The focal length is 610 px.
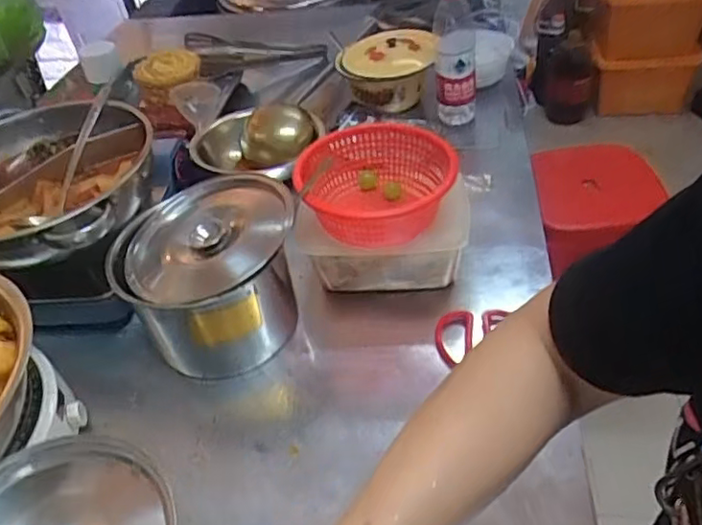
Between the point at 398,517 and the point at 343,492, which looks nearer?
the point at 398,517

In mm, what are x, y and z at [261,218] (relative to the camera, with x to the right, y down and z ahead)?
(-104, -51, 712)

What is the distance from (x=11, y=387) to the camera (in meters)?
0.547

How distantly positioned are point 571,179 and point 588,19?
3.963 ft

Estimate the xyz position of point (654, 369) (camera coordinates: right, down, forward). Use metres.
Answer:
(0.192, 0.068, 0.387)

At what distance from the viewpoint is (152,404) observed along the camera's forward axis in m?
0.846

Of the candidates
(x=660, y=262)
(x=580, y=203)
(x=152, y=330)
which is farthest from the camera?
(x=580, y=203)

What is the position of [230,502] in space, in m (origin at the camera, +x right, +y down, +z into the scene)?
(-0.114, 0.227, 0.579)

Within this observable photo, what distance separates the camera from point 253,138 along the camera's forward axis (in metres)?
1.015

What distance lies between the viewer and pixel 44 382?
0.625m

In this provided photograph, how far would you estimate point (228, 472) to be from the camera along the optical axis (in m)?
0.602

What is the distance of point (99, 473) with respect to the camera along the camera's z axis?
1.612 ft

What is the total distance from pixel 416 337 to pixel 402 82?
455 mm

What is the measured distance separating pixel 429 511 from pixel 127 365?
24.86 inches

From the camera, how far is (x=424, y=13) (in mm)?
1279

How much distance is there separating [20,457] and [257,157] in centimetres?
61.7

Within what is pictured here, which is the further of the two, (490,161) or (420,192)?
(490,161)

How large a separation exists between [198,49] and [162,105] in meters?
0.177

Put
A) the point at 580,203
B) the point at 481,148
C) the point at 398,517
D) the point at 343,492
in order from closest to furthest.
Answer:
the point at 398,517, the point at 343,492, the point at 481,148, the point at 580,203

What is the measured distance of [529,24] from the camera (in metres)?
2.305

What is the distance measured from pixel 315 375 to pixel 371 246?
157mm

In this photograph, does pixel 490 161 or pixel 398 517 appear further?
pixel 490 161

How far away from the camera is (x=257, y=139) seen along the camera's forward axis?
0.982m
